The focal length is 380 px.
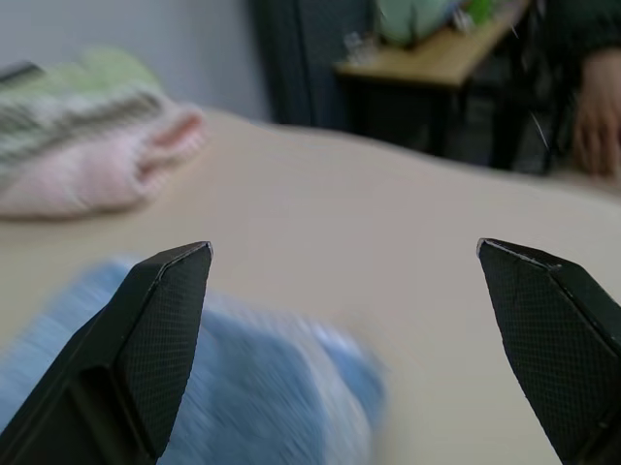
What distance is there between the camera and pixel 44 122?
0.267m

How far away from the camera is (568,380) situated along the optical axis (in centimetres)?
6.8

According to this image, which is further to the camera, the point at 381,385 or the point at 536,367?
the point at 381,385

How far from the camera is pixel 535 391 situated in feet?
0.260

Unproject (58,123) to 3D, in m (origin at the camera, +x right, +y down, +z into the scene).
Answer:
(-0.177, -0.077, 0.269)

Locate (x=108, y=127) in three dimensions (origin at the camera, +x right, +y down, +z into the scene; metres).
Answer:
(-0.148, -0.077, 0.280)

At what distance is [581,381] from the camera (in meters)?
0.065

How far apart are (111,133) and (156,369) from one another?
0.869ft

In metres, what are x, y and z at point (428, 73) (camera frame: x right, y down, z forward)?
(0.264, -0.349, 0.838)

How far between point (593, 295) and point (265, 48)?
0.985 m

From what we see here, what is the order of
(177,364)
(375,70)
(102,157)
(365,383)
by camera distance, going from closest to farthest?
(177,364), (365,383), (102,157), (375,70)

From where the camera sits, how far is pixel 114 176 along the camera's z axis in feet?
0.905

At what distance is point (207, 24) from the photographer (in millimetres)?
802

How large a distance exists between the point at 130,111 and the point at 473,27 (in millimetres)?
1014

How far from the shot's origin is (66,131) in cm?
27.2

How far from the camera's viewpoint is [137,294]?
0.226 ft

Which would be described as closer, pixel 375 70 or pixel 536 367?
pixel 536 367

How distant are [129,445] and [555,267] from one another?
84 mm

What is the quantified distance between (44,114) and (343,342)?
266 mm

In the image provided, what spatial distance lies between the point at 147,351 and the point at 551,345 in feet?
0.245

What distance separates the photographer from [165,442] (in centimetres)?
7.0

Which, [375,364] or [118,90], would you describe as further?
[118,90]

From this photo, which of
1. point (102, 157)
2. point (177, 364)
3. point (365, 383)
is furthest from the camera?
point (102, 157)
